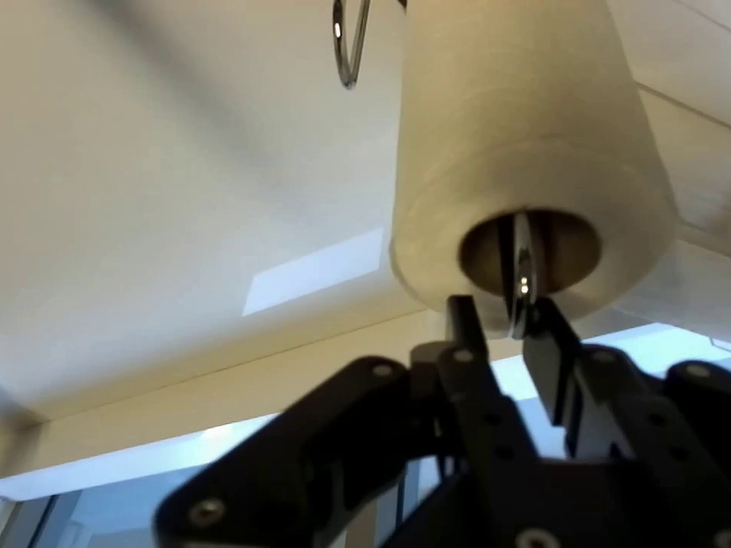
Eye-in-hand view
What's the camera's distance to pixel x=621, y=376? In centimetres, please. Tell me briefly.
It's 11.7 cm away.
I wonder if pixel x=225, y=343 is further away from the camera than pixel x=566, y=421.
Yes.
Work out how far pixel x=299, y=138 is from the camera's viewpoint. In centimetres, please. Tell me briefly.
55.0 cm from the camera.
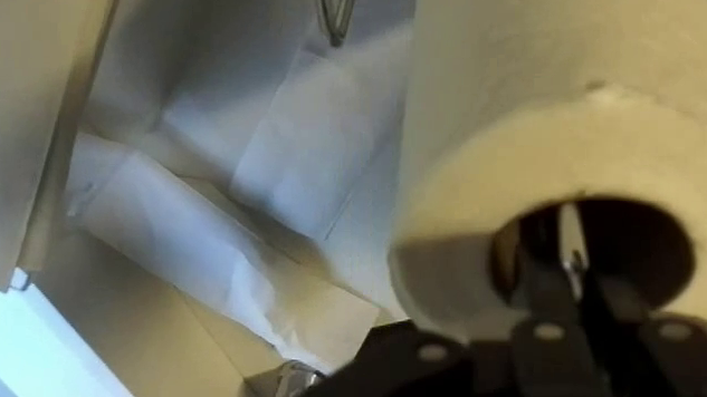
What's the camera's distance to pixel x=345, y=52? In centimetres, please. Tell me briefly.
It's 53.2 cm away.
I wonder if pixel x=523, y=75 is further away from the camera than pixel x=343, y=94.
No.
Work out how far pixel x=237, y=162 is from the camera's viewpoint. In centimetres, please. Tell me briefly.
60.6 cm from the camera.
